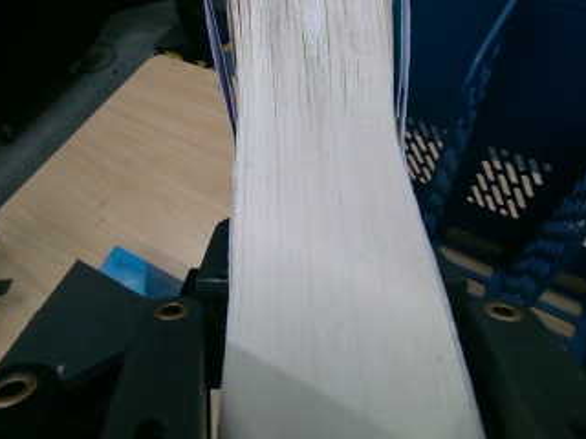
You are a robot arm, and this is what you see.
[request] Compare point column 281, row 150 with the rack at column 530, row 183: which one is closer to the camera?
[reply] point column 281, row 150
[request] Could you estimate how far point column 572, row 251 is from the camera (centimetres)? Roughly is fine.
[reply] 22 cm
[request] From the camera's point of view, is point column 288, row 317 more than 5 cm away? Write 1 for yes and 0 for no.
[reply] 1
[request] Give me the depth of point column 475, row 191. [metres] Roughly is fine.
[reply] 0.39 m
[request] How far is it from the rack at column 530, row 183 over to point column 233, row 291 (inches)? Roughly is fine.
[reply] 13 in
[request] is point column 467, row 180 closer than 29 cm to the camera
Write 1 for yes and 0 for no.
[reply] 0
